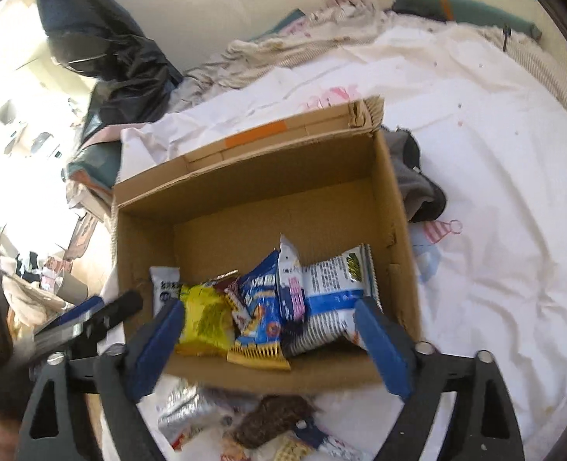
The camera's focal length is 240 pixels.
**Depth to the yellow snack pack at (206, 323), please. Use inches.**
It's about 9.0 in away.

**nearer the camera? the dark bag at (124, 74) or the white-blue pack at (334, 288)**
It's the white-blue pack.

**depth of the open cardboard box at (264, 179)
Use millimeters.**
The open cardboard box at (264, 179) sits about 224 mm away.

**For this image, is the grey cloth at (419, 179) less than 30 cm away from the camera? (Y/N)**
Y

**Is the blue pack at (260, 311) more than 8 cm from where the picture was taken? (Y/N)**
Y

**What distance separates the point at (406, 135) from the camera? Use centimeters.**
Around 26.5 cm.

